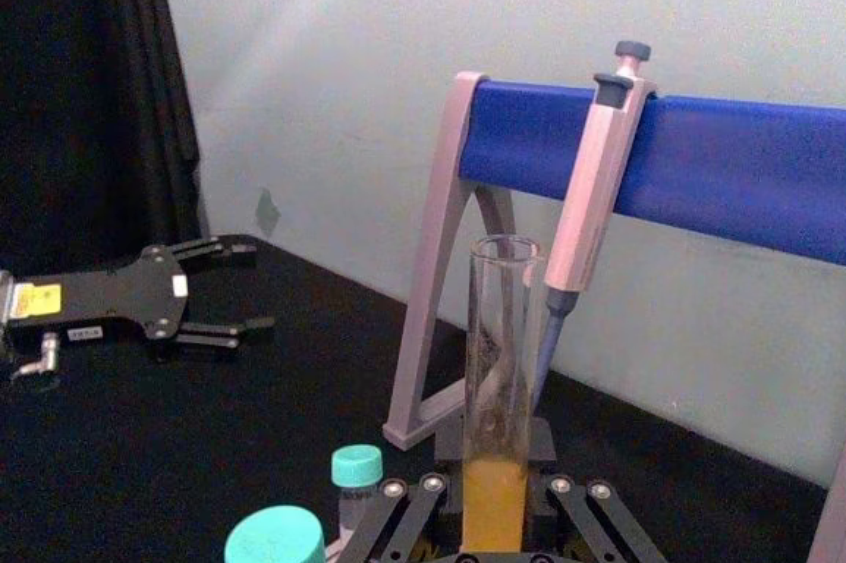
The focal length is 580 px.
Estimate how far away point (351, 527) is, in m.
0.243
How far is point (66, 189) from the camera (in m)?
0.874
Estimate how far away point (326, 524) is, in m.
0.368
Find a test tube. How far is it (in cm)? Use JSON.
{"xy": [506, 273], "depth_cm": 11.4}
